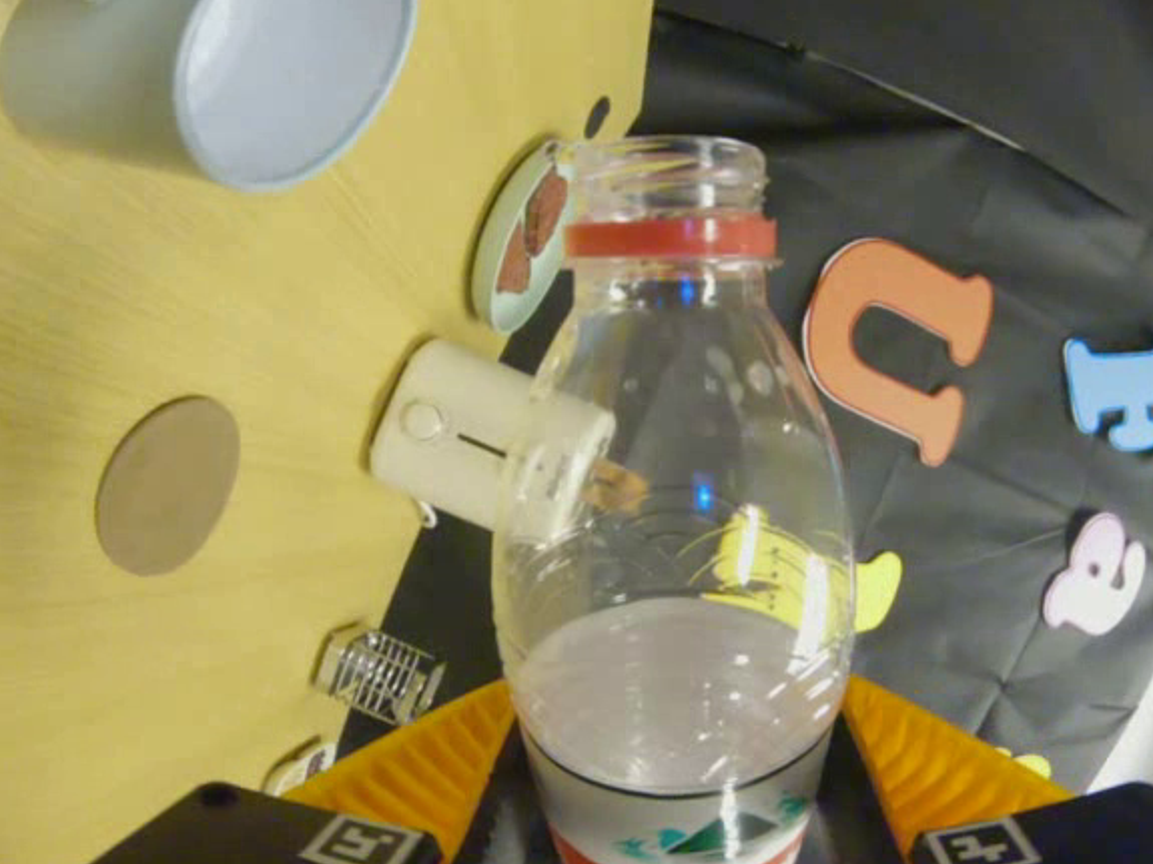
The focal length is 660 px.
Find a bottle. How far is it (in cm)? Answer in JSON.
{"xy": [670, 562], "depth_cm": 9.1}
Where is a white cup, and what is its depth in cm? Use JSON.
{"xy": [225, 101], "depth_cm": 8.5}
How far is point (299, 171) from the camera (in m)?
0.111
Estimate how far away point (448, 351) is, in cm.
49.4
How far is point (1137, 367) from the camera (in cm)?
105.9
